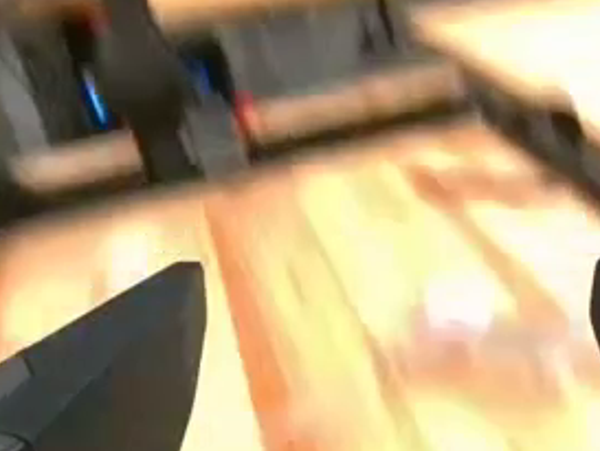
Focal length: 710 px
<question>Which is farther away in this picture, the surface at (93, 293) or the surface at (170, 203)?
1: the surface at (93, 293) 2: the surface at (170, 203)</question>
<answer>2: the surface at (170, 203)</answer>
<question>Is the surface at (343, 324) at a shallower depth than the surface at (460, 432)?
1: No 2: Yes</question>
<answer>1: No</answer>
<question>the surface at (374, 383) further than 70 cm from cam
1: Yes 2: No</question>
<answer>2: No</answer>
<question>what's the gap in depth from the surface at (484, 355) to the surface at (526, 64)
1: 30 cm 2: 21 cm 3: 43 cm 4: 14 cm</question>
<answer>3: 43 cm</answer>
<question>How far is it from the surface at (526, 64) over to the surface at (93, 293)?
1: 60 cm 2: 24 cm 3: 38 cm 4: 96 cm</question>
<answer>1: 60 cm</answer>
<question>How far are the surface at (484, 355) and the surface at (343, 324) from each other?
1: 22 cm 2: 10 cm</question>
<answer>2: 10 cm</answer>
